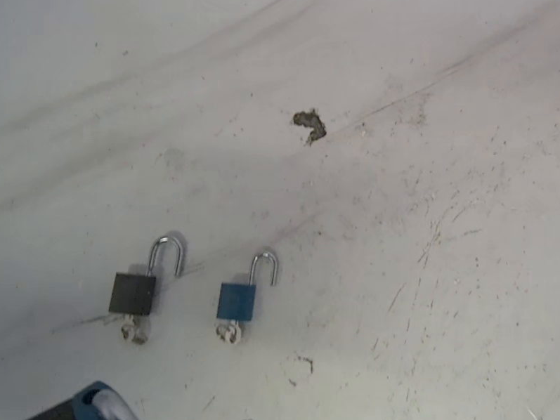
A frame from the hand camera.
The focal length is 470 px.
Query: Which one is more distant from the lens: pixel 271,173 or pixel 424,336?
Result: pixel 271,173
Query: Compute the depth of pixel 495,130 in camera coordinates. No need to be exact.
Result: about 307 millimeters
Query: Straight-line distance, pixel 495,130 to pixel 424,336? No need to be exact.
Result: about 143 millimeters
